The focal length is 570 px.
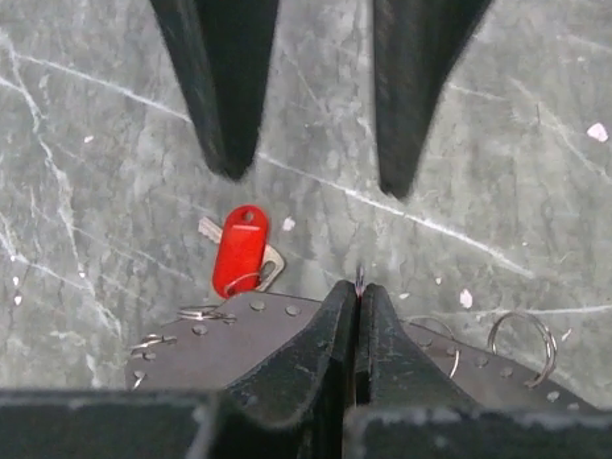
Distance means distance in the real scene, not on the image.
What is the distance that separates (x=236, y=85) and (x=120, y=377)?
19.9 centimetres

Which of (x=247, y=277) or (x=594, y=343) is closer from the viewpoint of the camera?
(x=594, y=343)

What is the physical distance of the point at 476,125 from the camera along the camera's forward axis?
0.281 m

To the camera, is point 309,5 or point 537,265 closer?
point 537,265

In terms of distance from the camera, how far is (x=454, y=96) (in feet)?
0.949

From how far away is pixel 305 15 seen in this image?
0.330 metres

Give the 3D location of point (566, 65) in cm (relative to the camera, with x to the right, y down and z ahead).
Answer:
(13.5, -8.6, 27.9)

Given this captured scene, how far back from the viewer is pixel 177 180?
314mm

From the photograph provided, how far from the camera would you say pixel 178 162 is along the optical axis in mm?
317

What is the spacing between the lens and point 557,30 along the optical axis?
0.942ft

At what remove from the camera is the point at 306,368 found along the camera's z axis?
3.55 inches

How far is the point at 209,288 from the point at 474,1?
21.0 centimetres

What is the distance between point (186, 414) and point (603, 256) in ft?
0.832

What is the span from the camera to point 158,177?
1.041 feet

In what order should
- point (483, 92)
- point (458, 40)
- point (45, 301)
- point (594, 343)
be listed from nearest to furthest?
point (458, 40) < point (594, 343) < point (483, 92) < point (45, 301)

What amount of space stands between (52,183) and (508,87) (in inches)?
9.92

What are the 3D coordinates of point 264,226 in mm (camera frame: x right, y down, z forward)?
(-19, -2, 290)

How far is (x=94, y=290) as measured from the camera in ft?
0.999

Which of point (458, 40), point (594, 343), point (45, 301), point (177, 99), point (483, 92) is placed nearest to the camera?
point (458, 40)

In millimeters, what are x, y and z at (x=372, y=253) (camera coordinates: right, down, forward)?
(33, 12, 273)

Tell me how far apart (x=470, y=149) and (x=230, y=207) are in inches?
4.95

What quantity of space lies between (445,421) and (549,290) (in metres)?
0.237

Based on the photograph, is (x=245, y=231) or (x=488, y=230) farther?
(x=245, y=231)
